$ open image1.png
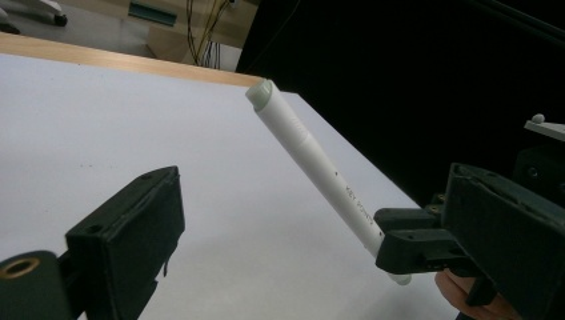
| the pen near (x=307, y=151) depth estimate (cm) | 12.1 |
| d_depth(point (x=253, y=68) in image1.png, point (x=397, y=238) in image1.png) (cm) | 129.5 |
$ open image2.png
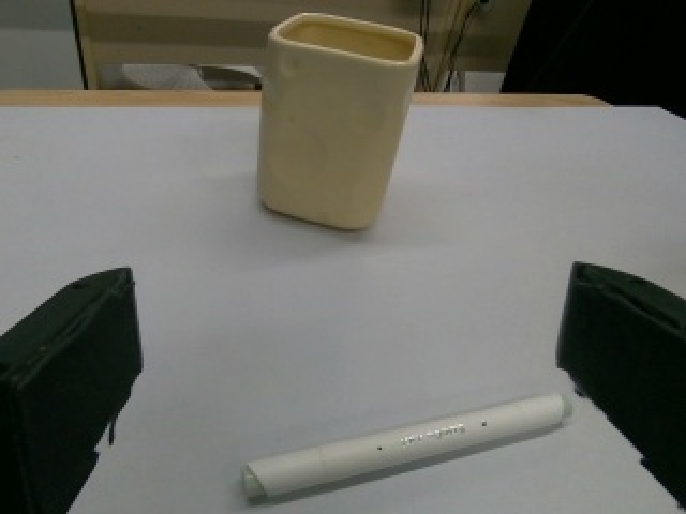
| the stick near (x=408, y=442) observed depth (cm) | 18.5 |
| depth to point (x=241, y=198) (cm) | 32.0 |
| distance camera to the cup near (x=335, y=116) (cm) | 25.2 |
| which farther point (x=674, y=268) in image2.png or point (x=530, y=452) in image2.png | point (x=674, y=268) in image2.png |
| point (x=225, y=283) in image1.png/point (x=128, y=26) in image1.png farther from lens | point (x=128, y=26) in image1.png |
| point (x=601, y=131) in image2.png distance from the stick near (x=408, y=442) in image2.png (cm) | 50.4 |
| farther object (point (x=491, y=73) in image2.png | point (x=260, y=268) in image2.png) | point (x=491, y=73) in image2.png |
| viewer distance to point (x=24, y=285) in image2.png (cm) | 22.3 |
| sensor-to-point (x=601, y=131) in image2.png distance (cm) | 55.5 |
